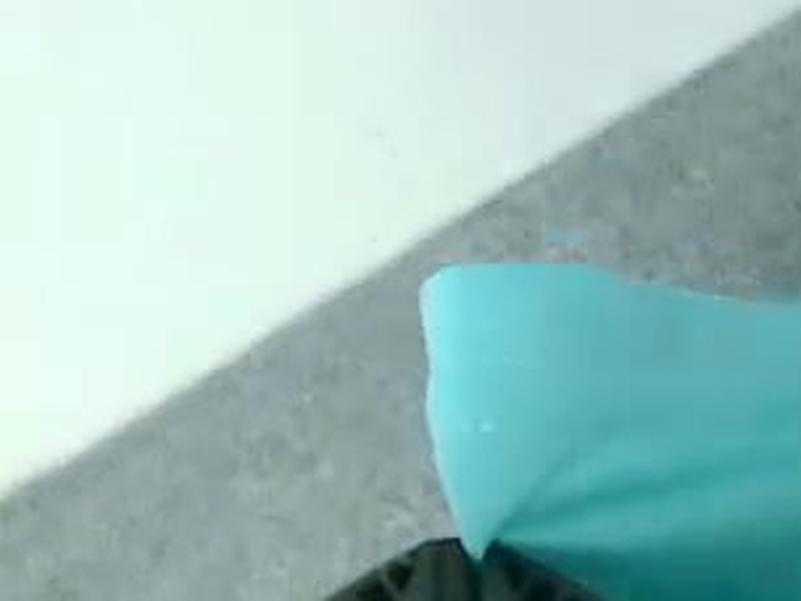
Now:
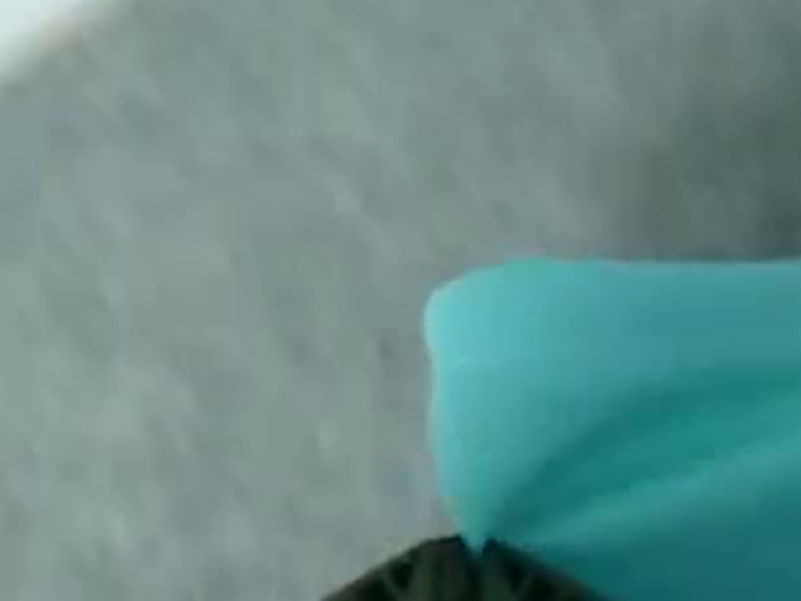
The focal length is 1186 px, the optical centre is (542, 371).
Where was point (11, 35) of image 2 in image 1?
[188, 378]
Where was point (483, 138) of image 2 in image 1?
hidden
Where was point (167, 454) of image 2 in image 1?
out of view
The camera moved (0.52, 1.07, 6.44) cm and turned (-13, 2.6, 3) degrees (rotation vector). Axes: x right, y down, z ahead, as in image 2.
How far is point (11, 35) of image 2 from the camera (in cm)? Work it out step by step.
In image 1: (188, 378)
Lens distortion: small
Corrected for the turn = (188, 378) rotated by (13, -2.6, -3) degrees = (113, 124)
Disparity in x = 113 - 11 = 102 px
Pixels from centre = 113 - 542 = -429 px
Depth = (focal length * move right - pixels from centre * move ahead) / disparity = (1186 * 0.52 - (-429) * 6.44) / 102 = (616.72 - (-2762.76)) / 102 = 3379.48 / 102 = 33.1 cm
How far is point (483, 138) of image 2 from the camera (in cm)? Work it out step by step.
In image 1: hidden, so can't triangulate
Estimated depth: about 29.1 cm
